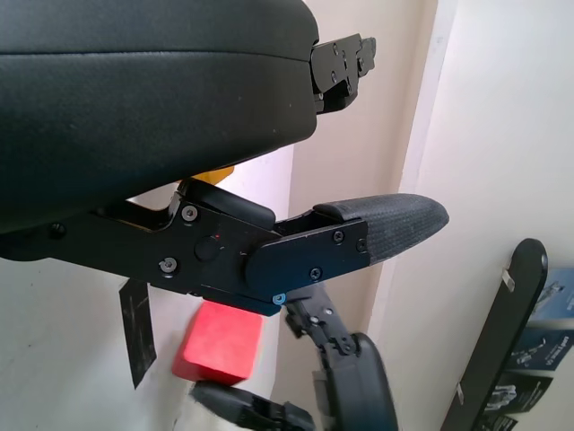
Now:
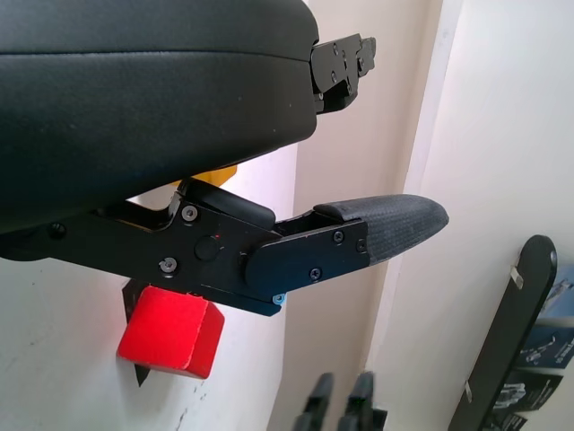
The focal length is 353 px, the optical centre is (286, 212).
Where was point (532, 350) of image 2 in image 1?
[523, 352]
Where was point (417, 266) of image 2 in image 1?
[410, 268]
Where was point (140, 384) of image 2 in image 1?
[135, 387]
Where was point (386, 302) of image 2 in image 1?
[379, 304]
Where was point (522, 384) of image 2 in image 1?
[513, 386]
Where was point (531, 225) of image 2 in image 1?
[525, 229]
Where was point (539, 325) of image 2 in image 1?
[530, 327]
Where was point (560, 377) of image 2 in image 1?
[550, 379]
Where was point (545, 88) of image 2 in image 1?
[537, 94]
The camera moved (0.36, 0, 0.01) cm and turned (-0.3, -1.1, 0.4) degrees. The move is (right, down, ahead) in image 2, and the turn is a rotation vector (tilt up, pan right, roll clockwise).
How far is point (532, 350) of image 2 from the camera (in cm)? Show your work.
Same point in image 1: (523, 352)
Lens distortion: small
Corrected for the turn = (523, 352) rotated by (0.3, 1.1, -0.4) degrees = (533, 350)
Shift in x = 533 - 532 = 1 px, too small to triangulate
Depth by eye: about 104.5 cm
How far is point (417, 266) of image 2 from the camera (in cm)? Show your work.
Same point in image 1: (410, 268)
Lens distortion: small
Corrected for the turn = (410, 268) rotated by (0.3, 1.1, -0.4) degrees = (418, 266)
Shift in x = 418 - 417 = 1 px, too small to triangulate
Depth by eye: about 105.5 cm
